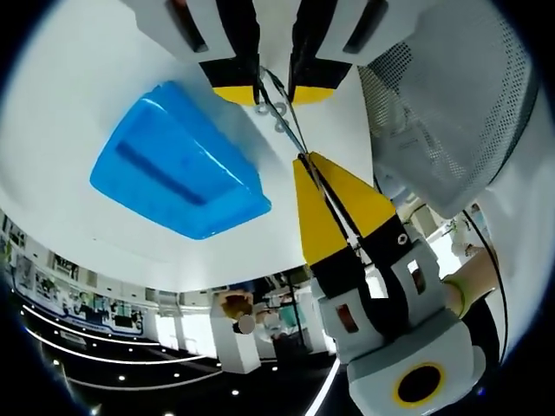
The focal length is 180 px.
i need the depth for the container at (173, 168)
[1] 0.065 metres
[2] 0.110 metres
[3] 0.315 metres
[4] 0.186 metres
4
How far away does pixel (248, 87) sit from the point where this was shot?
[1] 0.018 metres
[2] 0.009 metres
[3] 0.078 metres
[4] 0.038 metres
3
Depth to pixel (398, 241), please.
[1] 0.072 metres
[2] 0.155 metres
1
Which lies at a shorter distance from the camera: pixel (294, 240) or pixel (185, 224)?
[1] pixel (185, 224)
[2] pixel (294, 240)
1
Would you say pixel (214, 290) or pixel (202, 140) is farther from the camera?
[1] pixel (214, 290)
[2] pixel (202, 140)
1
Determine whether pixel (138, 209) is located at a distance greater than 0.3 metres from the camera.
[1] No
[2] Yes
1
